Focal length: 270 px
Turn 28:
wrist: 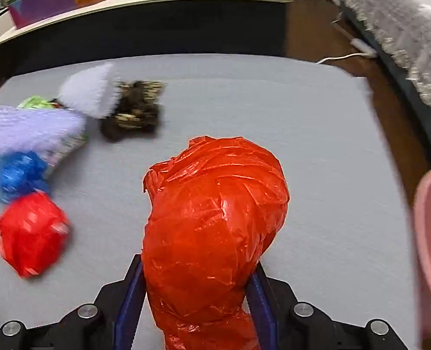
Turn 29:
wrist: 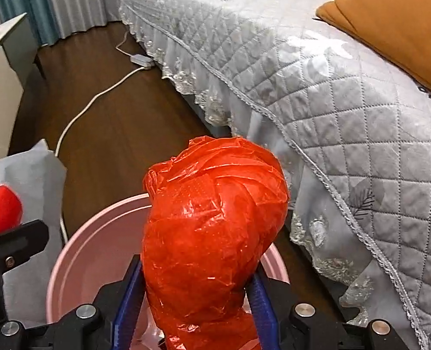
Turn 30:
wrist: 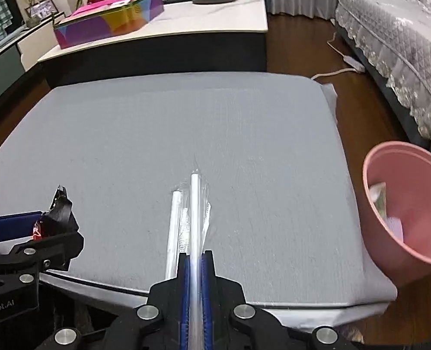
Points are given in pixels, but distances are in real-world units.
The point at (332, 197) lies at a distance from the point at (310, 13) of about 2.231 m.
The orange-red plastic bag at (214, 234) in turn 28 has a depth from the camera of 0.087 m.
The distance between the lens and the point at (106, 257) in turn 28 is 0.200 m.
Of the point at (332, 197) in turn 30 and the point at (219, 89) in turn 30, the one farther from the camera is the point at (219, 89) in turn 30.
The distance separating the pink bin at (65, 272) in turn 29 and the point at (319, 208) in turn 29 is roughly 0.331 m.
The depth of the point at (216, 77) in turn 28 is 0.340 m.
